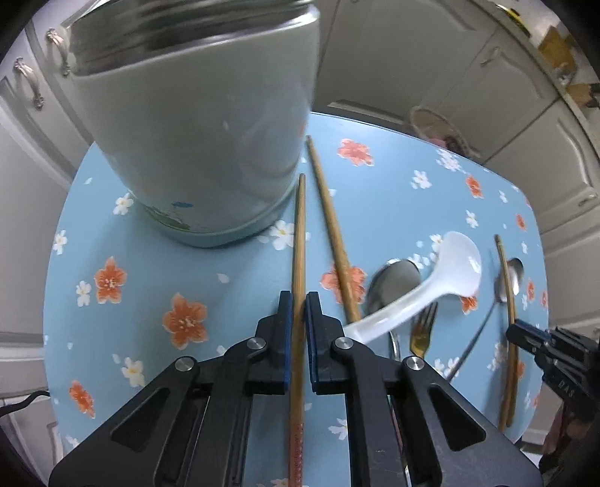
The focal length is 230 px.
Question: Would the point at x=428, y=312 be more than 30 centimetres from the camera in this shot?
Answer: no

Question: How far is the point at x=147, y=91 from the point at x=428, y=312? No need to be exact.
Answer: Approximately 18 centimetres.

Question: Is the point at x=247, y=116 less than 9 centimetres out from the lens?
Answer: yes

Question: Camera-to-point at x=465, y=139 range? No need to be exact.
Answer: Maybe 75 centimetres.

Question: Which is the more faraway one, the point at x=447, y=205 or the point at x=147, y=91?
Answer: The point at x=447, y=205 lies farther out.

